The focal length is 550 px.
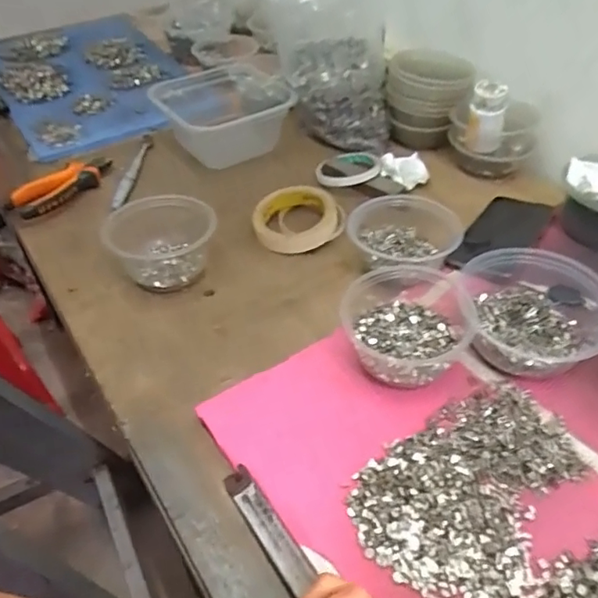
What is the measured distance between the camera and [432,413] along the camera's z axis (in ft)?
1.52

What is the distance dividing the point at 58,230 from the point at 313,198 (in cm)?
31.3

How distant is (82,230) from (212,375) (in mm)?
282

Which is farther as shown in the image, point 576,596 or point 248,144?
point 248,144

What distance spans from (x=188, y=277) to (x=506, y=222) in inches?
16.80

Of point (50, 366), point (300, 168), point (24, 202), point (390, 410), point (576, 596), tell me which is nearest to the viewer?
point (576, 596)

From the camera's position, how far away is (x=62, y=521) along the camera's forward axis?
1.19 meters

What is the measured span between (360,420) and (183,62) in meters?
0.80

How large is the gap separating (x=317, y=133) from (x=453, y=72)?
206mm

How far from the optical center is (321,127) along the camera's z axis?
2.532ft

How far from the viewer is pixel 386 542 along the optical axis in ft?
1.27

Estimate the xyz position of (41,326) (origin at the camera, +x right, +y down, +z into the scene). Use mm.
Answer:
(-688, 73, 1499)

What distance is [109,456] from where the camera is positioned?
1140 millimetres

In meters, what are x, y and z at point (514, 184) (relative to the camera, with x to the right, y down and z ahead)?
(0.292, -0.155, 0.732)

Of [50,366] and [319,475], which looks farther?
[50,366]

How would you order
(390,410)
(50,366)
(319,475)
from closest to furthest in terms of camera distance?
(319,475)
(390,410)
(50,366)

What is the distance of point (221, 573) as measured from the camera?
0.39 metres

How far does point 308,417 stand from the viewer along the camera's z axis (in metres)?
0.47

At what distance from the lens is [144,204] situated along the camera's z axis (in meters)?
0.61

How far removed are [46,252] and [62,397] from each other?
957mm

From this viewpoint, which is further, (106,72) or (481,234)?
(106,72)

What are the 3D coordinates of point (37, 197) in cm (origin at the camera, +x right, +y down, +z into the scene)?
(-32.6, -12.7, 69.8)

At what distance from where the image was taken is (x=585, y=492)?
40.7 centimetres
